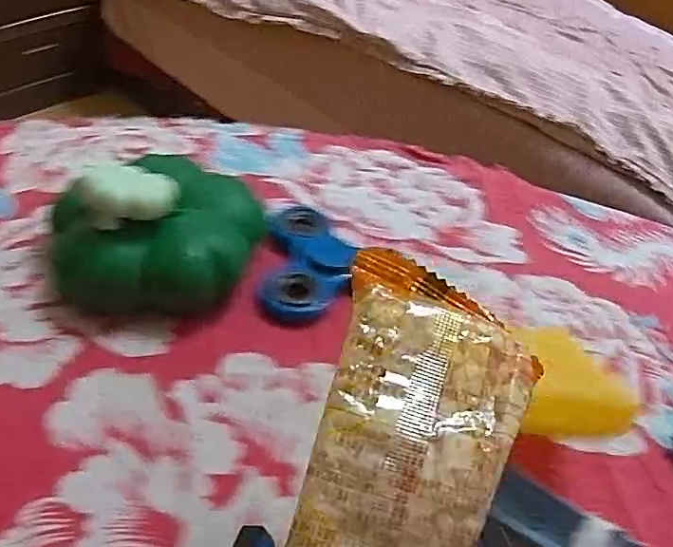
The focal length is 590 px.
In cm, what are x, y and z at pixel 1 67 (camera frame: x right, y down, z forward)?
(-88.6, -59.2, 131.3)

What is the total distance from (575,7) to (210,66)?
1.150m

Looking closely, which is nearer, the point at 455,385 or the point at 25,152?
the point at 455,385

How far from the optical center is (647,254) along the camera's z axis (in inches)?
13.37

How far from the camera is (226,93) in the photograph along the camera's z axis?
119.9 cm

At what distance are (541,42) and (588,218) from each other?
2.717 ft

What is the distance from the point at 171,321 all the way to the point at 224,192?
0.201 feet

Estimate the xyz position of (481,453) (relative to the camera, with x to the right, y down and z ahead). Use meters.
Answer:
(0.030, 0.036, 0.112)

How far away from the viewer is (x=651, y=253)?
343mm

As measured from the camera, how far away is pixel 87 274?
0.663 feet

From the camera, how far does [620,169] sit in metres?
0.722

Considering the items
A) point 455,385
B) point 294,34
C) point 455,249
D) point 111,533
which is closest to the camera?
point 455,385

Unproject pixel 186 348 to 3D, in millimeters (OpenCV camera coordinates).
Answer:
(-55, 26, 209)

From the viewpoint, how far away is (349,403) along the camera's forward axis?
11.6 cm

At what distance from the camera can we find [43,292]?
21.8 cm

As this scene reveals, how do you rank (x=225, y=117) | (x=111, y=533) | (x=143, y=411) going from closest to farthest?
(x=111, y=533) → (x=143, y=411) → (x=225, y=117)

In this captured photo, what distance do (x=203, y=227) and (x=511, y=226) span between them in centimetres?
17.9

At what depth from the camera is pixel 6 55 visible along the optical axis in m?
1.301

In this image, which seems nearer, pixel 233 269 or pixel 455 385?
pixel 455 385

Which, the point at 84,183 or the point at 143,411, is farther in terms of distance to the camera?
the point at 84,183

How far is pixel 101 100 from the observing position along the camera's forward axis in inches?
60.24

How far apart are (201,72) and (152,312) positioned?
1140 mm

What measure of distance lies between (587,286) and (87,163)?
275 millimetres
